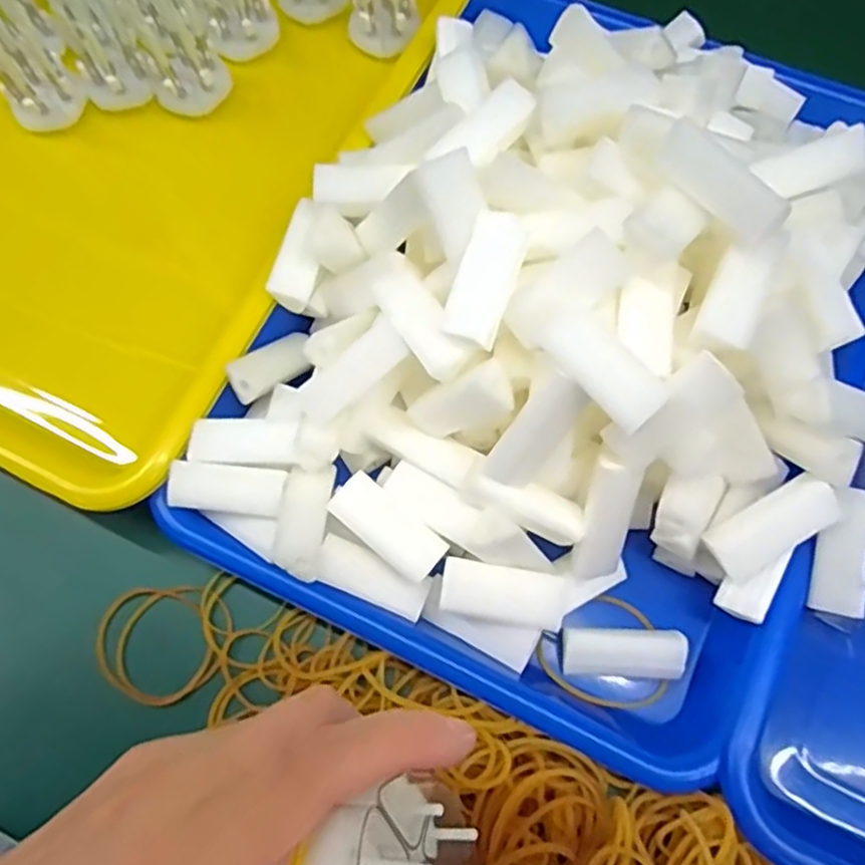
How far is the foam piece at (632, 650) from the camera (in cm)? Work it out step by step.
Endpoints: (561, 651), (688, 654)
Real span ≈ 4.9 cm
Span in pixels = √((688 - 561)² + (654 - 651)²) = 127 px
Focal length ≈ 720 px
Distance = focal length · real span / span in pixels = 720 · 4.9 / 127 = 27.8 cm
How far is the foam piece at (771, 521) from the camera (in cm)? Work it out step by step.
Endpoints: (717, 561), (833, 490)
Real span ≈ 4.9 cm
Span in pixels = √((833 - 717)² + (561 - 490)²) = 136 px
Distance = focal length · real span / span in pixels = 720 · 4.9 / 136 = 25.9 cm
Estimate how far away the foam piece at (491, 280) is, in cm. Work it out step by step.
Endpoints: (511, 213), (463, 338)
Real span ≈ 4.7 cm
Span in pixels = √((511 - 463)² + (338 - 213)²) = 134 px
Distance = focal length · real span / span in pixels = 720 · 4.7 / 134 = 25.3 cm
